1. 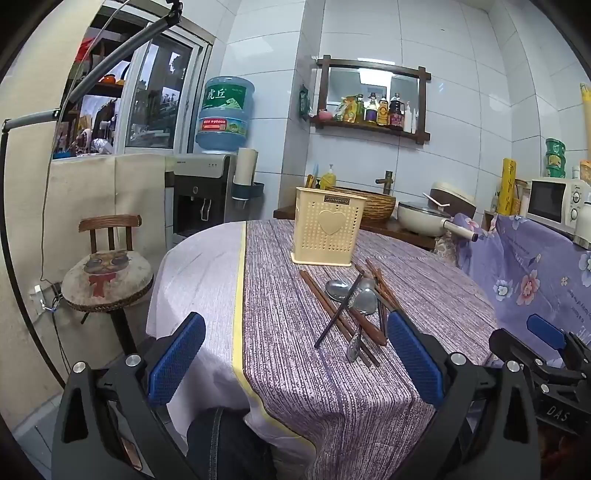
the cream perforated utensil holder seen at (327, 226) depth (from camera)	454 mm
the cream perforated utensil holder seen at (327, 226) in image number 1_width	134 mm
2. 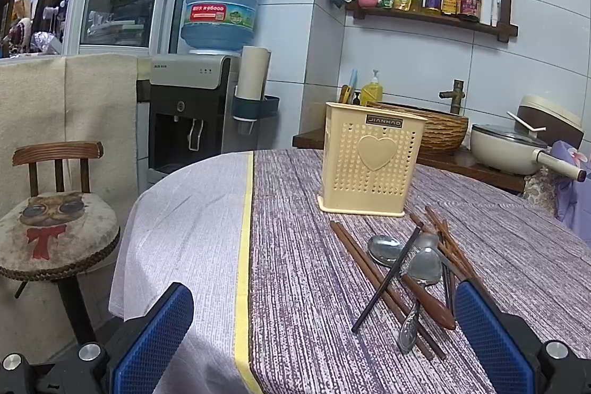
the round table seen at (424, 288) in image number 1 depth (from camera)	418 mm
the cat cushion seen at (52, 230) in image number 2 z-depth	462 mm
